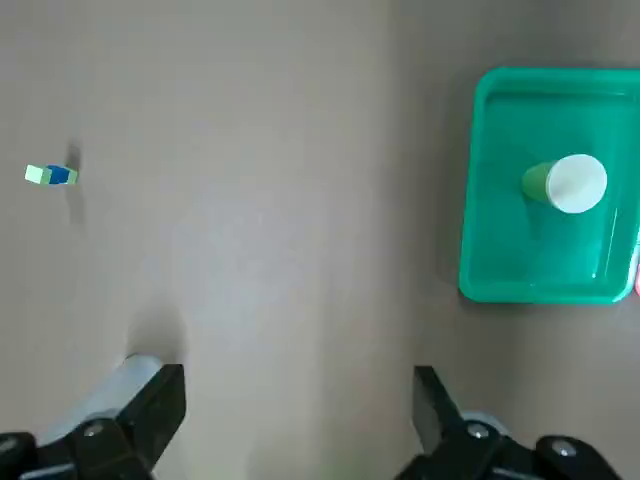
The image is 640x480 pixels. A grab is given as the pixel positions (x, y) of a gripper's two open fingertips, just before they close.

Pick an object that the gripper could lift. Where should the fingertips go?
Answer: [[558, 218], [567, 148]]

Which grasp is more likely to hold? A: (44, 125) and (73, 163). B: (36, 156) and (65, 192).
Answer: B

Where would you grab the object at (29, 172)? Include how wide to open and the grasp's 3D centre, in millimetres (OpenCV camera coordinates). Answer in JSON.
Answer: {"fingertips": [[48, 158], [51, 191]], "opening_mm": 44, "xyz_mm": [-378, -98, 535]}

